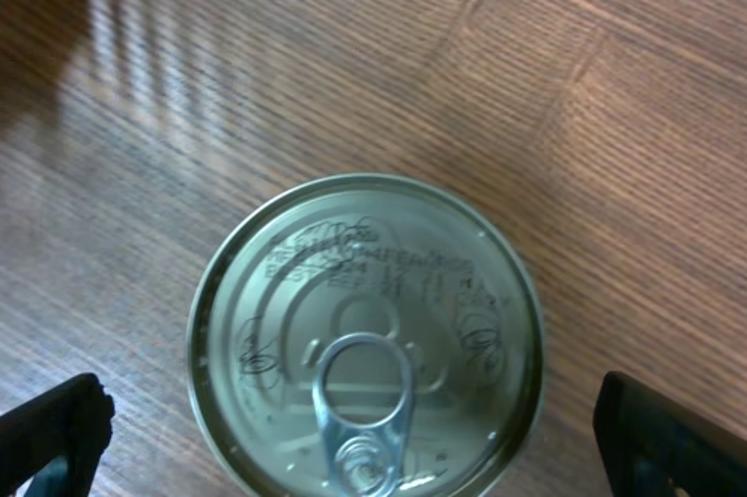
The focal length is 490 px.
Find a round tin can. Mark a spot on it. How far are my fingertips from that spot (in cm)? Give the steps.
Where the fingertips would meet: pixel (347, 400), depth: about 9.5 cm
Round tin can: pixel (367, 355), depth: about 10.5 cm
Ahead = object depth - fingertip depth = 10.5 - 9.5 = 1.0 cm
Right of the fingertips: about 0.4 cm
Down from the fingertips: about -0.6 cm
Distance = sqrt(ahead^2 + right^2 + down^2) = sqrt(1.0^2 + 0.4^2 + (-0.6)^2) = 1.2 cm
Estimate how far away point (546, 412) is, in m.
0.13
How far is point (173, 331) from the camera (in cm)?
13.7
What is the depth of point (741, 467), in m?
0.06
